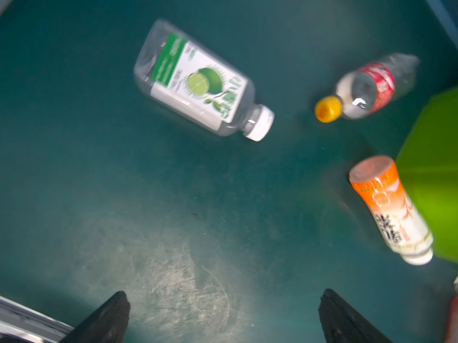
(1) State whether the lime-green bin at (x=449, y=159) appears left or right of the gripper.
Solution: right
(2) Estimate the distance from the camera to the lime-green bin.
Solution: 27 cm
(3) Estimate the camera's range to the lime-labelled bottle at (x=184, y=76).
Solution: 21 cm
(4) Which horizontal and vertical shift centers the end effector on the lime-labelled bottle at (x=184, y=76)?
Solution: left: 4 cm; up: 9 cm
(5) How far does the orange-and-white bottle at (x=375, y=180) lie from the point of view of this shot?
Solution: 26 cm
(6) How far do the fingertips need to slide left or right to match up with the orange-and-white bottle at (x=375, y=180)?
Solution: right: 21 cm
